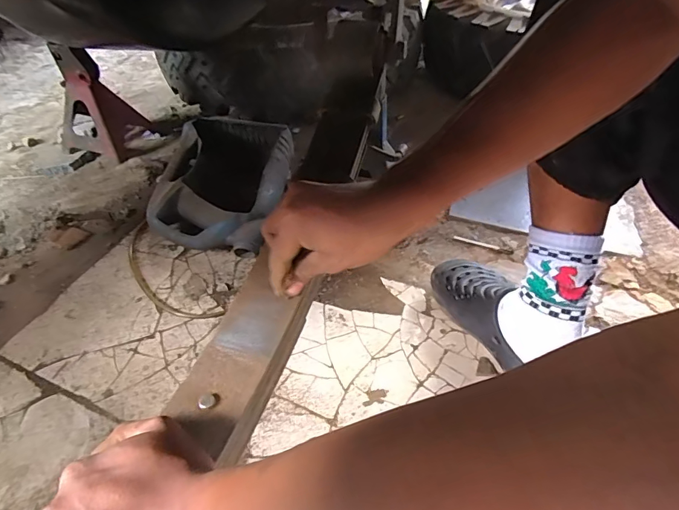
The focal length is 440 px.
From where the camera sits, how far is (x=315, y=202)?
35.6cm

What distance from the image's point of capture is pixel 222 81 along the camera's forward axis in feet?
3.449

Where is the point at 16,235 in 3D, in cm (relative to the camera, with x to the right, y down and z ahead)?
(-63.2, -3.8, 85.1)

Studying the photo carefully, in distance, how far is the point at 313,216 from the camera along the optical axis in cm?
35.3

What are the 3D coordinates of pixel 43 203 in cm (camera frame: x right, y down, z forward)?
(-62.1, -10.8, 91.3)

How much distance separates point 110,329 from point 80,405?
12.8cm

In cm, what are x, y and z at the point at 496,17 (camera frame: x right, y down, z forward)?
(38.0, -57.3, 105.1)

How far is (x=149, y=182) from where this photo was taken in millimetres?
966

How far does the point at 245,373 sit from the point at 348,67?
1.264 feet

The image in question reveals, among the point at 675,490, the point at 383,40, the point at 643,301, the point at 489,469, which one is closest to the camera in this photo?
the point at 675,490

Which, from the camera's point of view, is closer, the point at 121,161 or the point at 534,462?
the point at 534,462

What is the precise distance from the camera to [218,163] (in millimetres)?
894

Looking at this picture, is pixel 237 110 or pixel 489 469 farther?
pixel 237 110

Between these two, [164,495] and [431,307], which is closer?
[164,495]

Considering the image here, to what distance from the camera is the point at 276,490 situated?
160 millimetres

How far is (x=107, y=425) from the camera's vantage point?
0.589 m

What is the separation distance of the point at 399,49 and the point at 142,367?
22.46 inches

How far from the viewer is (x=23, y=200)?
938 mm

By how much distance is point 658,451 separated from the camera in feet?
0.227

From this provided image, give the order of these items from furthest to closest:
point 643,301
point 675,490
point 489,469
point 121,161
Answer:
point 121,161, point 643,301, point 489,469, point 675,490

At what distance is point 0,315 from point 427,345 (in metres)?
0.700

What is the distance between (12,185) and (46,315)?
47.2 centimetres

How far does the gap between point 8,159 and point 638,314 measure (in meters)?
1.421
